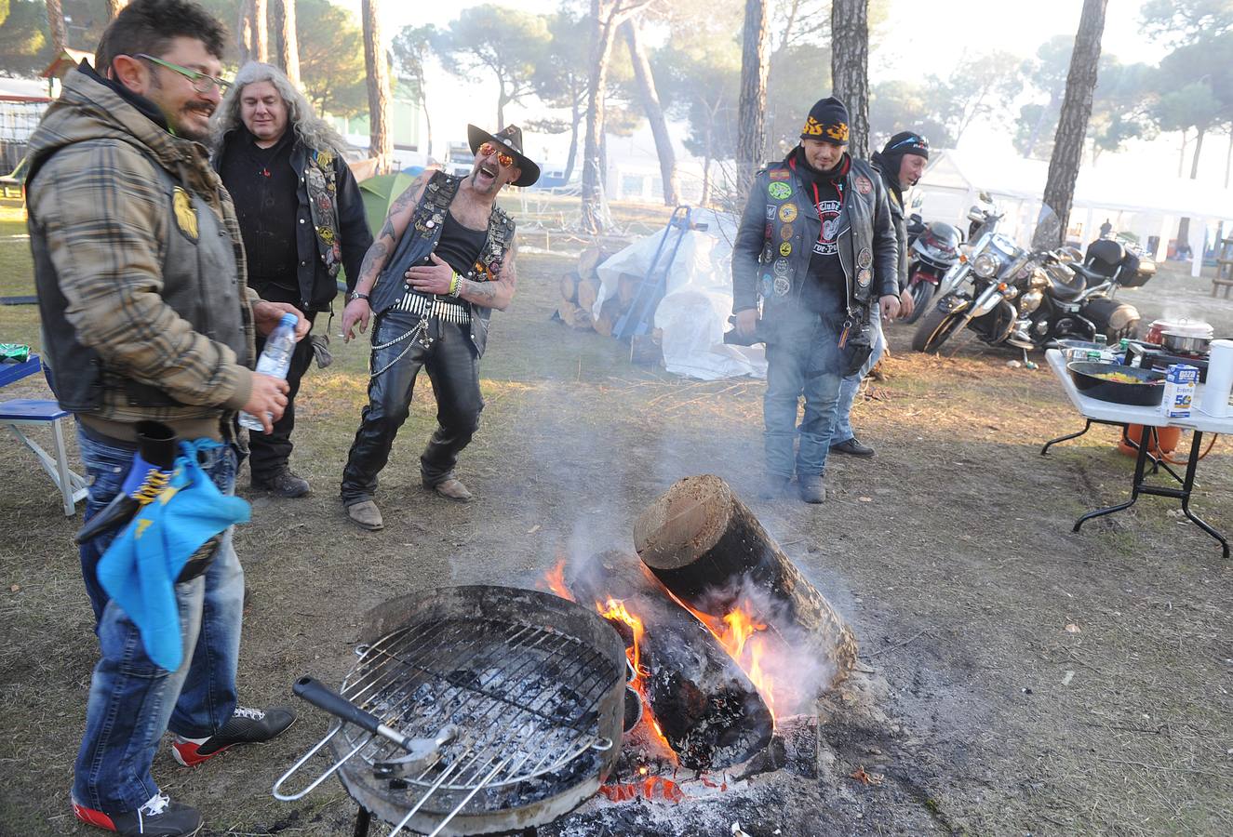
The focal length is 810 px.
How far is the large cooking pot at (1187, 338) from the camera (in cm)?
466.8
